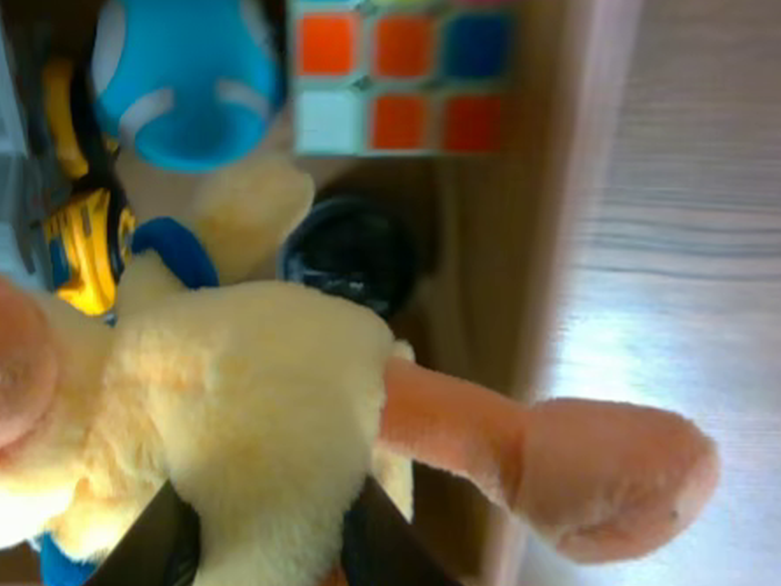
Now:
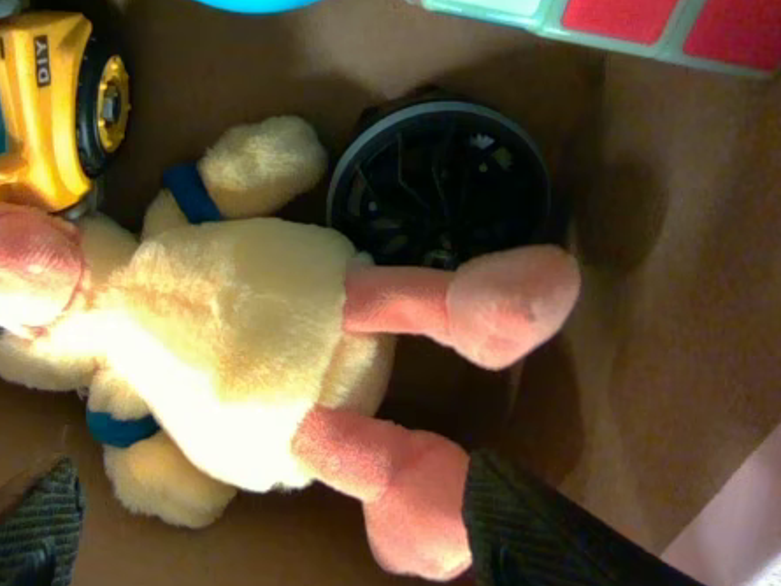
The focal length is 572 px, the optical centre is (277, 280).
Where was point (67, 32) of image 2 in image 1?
[97, 201]
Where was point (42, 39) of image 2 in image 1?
[85, 208]
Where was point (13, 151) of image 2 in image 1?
[80, 278]
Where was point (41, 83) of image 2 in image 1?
[93, 233]
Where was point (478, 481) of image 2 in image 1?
on the gripper
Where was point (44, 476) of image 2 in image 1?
on the gripper
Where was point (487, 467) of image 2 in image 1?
on the gripper
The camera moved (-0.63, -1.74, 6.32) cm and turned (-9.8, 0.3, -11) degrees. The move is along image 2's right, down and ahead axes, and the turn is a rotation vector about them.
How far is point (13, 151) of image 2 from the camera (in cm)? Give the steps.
In image 1: (80, 278)
Lens distortion: small
With the camera's turn undone = (80, 278) rotated by (9.8, -0.3, 11) degrees = (86, 141)
Parallax in x = 86 - 13 = 73 px
Pixels from centre = 86 - 277 = -191 px
Depth = (focal length · move right - pixels from centre · move ahead) / parallax = (572 · (-0.63) - (-191) · 6.32) / 73 = (-360.36 - (-1207.12)) / 73 = 846.76 / 73 = 11.6 cm
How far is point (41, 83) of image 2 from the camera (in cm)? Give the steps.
In image 1: (93, 233)
Lens distortion: small
With the camera's turn undone = (93, 233) rotated by (9.8, -0.3, 11) degrees = (106, 96)
Parallax in x = 106 - 41 = 65 px
Pixels from centre = 106 - 277 = -171 px
Depth = (focal length · move right - pixels from centre · move ahead) / parallax = (572 · (-0.63) - (-171) · 6.32) / 65 = (-360.36 - (-1080.72)) / 65 = 720.36 / 65 = 11.1 cm
